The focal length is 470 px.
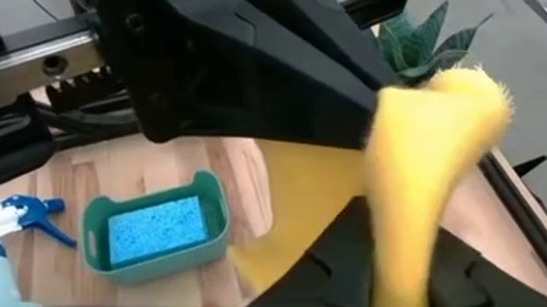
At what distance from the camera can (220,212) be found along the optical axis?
1.874ft

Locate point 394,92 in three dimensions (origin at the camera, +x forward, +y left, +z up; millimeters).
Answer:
(98, -26, 13)

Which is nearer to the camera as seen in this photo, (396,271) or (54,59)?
(396,271)

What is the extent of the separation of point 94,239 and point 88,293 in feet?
0.201

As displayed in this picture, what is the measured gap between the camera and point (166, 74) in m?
0.142

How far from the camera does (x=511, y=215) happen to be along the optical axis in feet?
1.930

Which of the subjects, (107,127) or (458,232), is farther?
(107,127)

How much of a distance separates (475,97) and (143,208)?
1.780ft

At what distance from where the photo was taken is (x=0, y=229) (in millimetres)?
583

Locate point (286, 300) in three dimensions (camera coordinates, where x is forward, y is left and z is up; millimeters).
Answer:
(62, -2, -19)

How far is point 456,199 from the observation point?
61.0cm

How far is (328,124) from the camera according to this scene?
11.5 cm

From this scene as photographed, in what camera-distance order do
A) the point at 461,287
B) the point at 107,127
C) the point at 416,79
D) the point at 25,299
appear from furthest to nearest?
the point at 107,127, the point at 25,299, the point at 416,79, the point at 461,287

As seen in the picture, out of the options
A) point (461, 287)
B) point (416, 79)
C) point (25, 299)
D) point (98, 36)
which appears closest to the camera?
point (461, 287)

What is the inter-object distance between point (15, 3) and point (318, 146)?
1.020 meters

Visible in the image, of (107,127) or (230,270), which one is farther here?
(107,127)

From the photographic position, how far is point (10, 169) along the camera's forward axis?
0.151 meters

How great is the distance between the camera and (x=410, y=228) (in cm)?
8.1

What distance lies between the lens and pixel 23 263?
597 mm

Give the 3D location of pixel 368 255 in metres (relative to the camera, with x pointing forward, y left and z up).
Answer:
(0.075, -0.016, -0.017)

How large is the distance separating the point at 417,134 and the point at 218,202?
501 mm

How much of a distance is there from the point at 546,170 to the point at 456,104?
6.211ft

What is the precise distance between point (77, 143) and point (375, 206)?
683mm
